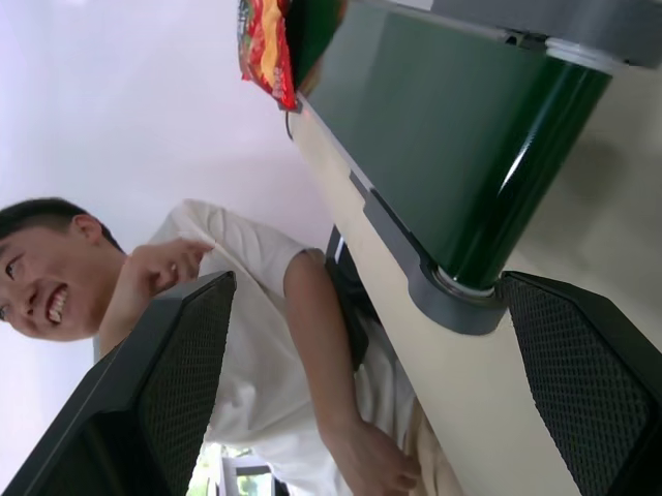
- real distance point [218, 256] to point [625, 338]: 26.0 in
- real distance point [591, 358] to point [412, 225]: 3.7 in
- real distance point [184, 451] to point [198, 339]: 0.8 in
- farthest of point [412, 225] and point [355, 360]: point [355, 360]
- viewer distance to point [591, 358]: 2.7 in
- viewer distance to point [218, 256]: 26.9 in
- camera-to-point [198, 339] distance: 3.1 in
